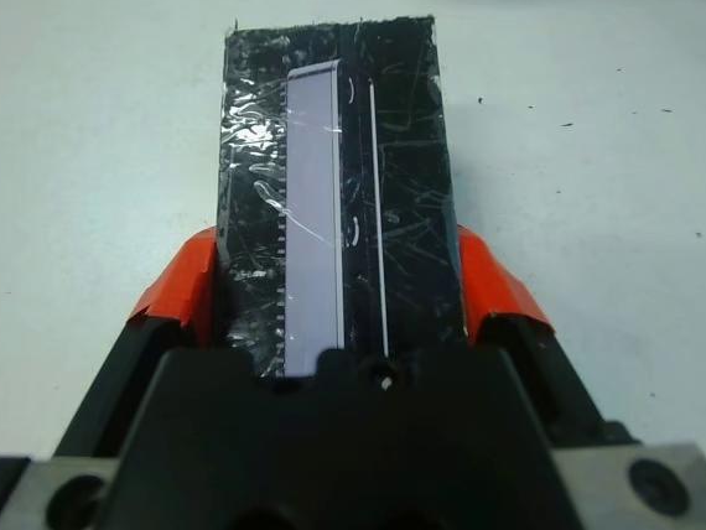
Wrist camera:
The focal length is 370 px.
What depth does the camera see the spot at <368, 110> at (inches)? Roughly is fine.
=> It's about 4 inches away.
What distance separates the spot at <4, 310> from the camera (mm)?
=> It's about 116 millimeters away.
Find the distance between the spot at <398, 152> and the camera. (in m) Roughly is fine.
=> Its depth is about 0.10 meters.
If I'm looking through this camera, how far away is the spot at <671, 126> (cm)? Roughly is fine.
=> The camera is 13 centimeters from the spot at <671, 126>.
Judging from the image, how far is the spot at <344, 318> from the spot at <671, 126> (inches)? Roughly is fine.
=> roughly 5 inches
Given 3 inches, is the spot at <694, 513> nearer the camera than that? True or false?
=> true
